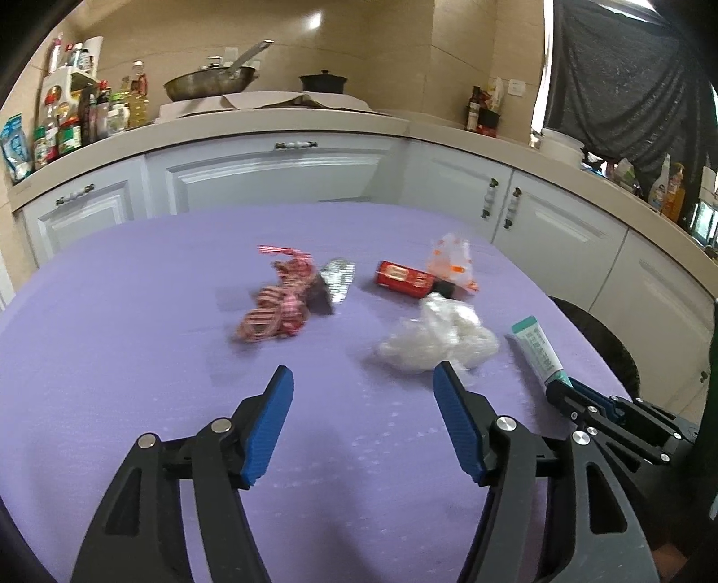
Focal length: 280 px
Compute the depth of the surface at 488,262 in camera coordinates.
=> The camera is 330 millimeters from the surface at 488,262.
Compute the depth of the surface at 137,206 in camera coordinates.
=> The camera is 452 millimeters from the surface at 137,206.
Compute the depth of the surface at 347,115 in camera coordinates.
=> The camera is 640 millimeters from the surface at 347,115.
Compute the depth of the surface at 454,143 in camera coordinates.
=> The camera is 677 millimeters from the surface at 454,143.
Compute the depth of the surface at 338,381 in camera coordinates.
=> The camera is 164 millimeters from the surface at 338,381.
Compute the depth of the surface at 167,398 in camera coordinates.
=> The camera is 131 millimeters from the surface at 167,398.
